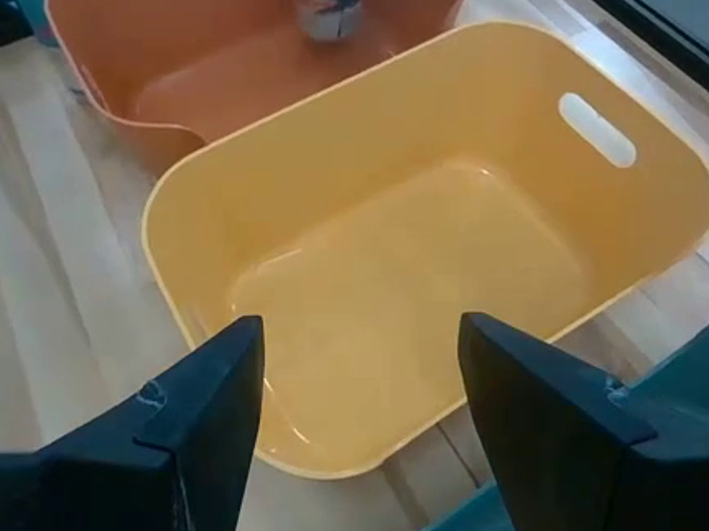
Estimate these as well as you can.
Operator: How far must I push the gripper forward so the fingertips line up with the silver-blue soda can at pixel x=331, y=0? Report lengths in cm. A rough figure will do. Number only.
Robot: 36
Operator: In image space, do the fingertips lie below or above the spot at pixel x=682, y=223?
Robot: below
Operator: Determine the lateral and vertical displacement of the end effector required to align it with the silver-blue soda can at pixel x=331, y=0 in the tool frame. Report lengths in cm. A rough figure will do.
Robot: 1 left / 9 up
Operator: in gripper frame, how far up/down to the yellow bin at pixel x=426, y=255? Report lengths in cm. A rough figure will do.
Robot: 8 down
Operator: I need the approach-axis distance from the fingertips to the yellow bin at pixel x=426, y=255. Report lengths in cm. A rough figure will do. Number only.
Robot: 26
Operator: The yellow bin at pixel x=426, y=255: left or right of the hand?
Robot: right
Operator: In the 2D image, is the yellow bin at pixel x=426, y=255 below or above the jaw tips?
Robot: above
